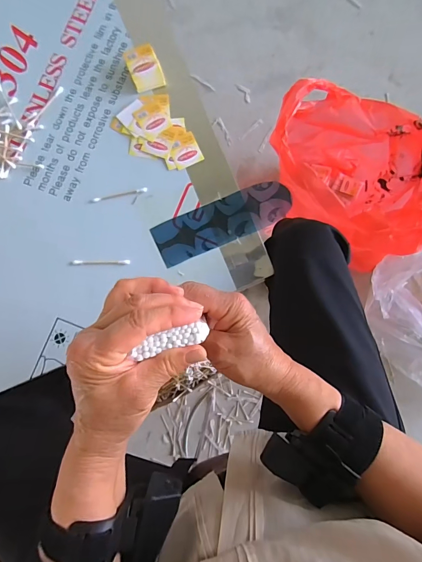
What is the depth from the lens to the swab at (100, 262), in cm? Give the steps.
Edges: (69, 263), (130, 262)
Physical span across the line of sight ~ 8.1 cm
Apparent span = sqrt((130 - 69)**2 + (263 - 262)**2) = 61 px
Focal length ~ 330 px
Distance = focal length * physical span / apparent span = 330 * 8.1 / 61 = 43.8 cm
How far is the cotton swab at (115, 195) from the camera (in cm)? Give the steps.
Edges: (89, 202), (148, 190)
Physical span across the line of sight ~ 8.1 cm
Apparent span = sqrt((148 - 89)**2 + (202 - 190)**2) = 60 px
Distance = focal length * physical span / apparent span = 330 * 8.1 / 60 = 44.5 cm
